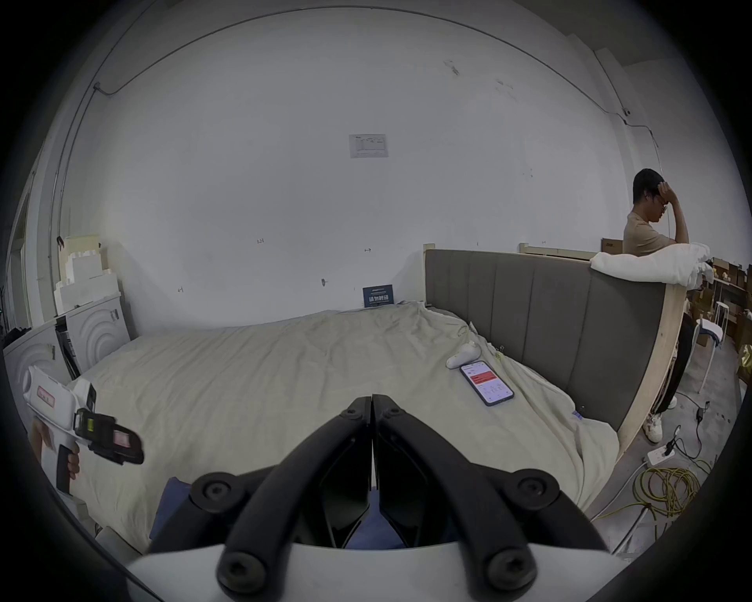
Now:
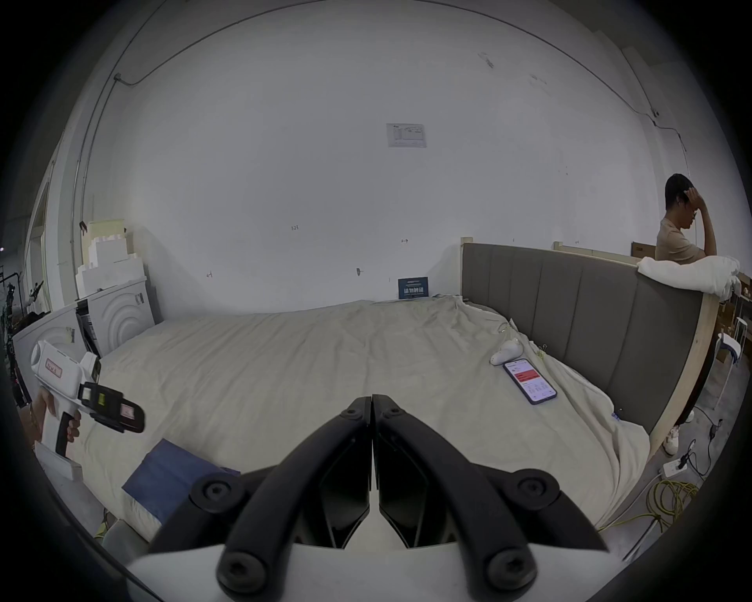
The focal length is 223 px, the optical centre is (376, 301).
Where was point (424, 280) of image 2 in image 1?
[389, 288]
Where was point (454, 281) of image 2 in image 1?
[418, 287]
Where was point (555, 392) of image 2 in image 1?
[512, 392]
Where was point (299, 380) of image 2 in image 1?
[262, 390]
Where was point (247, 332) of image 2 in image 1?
[217, 346]
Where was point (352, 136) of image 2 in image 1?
[315, 148]
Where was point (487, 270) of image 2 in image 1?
[447, 275]
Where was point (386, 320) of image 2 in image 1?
[349, 328]
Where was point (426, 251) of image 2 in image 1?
[389, 259]
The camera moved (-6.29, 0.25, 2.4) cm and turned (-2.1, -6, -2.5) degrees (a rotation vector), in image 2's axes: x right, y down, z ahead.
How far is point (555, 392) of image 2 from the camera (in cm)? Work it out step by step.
In image 1: (512, 392)
Lens distortion: too large to triangulate
Estimated depth ≈ 37.9 cm
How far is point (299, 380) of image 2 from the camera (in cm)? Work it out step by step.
In image 1: (262, 390)
Lens distortion: too large to triangulate
Estimated depth ≈ 55.4 cm
